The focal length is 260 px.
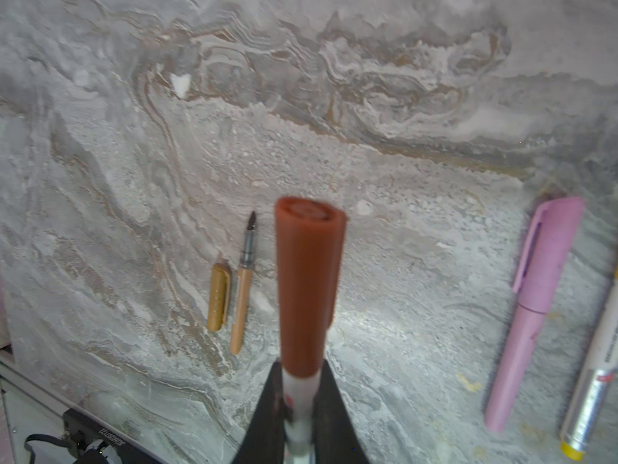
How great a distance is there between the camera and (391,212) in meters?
0.172

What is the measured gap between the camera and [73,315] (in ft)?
1.069

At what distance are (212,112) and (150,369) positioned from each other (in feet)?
0.889

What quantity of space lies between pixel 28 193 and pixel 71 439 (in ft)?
1.087

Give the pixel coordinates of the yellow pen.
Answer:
[614,342]

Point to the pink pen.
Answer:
(527, 314)

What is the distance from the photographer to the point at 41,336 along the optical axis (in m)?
0.365

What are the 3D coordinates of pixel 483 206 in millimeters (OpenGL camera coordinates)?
(101, 14, -156)

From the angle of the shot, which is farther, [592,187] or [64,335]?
[64,335]

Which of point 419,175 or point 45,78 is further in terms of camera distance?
point 45,78

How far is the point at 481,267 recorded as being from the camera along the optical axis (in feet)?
0.531

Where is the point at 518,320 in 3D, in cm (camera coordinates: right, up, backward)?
(11.8, -4.7, -15.4)

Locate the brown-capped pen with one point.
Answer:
[307, 281]

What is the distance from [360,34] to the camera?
0.523 feet

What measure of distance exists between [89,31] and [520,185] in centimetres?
36.9

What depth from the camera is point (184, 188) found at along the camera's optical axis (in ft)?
0.746

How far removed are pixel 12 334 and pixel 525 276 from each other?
0.655m

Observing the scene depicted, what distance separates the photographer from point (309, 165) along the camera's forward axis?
0.607ft

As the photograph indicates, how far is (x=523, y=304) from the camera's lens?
151 mm
